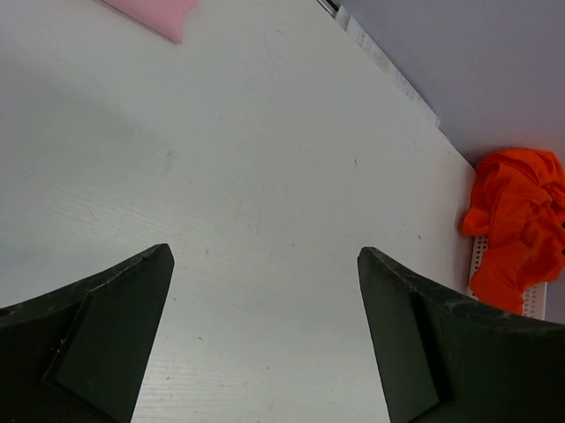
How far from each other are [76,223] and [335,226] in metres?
0.302

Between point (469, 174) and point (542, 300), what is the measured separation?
34.3 cm

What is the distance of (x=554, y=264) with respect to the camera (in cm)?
66.3

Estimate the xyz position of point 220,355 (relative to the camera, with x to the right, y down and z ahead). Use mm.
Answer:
(-55, 139, 341)

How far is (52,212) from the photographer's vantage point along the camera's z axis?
25.6 cm

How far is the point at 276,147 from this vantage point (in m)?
0.397

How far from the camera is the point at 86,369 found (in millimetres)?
86

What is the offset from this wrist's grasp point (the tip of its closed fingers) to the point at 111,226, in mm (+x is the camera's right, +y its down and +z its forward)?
(-129, -7, 132)

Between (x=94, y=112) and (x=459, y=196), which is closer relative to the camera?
(x=94, y=112)

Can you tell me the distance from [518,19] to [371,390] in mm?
547

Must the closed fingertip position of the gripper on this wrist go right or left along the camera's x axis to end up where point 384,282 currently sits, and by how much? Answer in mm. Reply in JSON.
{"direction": "right", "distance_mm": 41}

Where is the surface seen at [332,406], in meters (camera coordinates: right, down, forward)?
(0.073, 0.247, 0.441)

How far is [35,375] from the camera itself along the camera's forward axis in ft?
0.225

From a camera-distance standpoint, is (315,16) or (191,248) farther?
(315,16)

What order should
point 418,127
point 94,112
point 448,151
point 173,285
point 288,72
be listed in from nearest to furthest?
point 94,112 < point 173,285 < point 288,72 < point 418,127 < point 448,151

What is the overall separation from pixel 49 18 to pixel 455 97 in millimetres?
621

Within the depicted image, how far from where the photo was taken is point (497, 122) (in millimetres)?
657

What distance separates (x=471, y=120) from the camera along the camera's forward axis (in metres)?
0.669

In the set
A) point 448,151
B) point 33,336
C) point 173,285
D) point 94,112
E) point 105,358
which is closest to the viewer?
point 33,336

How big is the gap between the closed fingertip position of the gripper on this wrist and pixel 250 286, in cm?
22.7

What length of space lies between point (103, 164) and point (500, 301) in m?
0.696

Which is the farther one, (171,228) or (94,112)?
(171,228)

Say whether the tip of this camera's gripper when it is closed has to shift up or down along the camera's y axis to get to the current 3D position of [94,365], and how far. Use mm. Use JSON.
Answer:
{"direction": "down", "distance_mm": 23}

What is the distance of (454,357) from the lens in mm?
70

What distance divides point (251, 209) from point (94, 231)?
0.506ft

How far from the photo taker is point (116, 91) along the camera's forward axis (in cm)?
28.8

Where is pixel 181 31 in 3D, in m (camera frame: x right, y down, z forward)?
(-0.087, -0.170, 0.317)
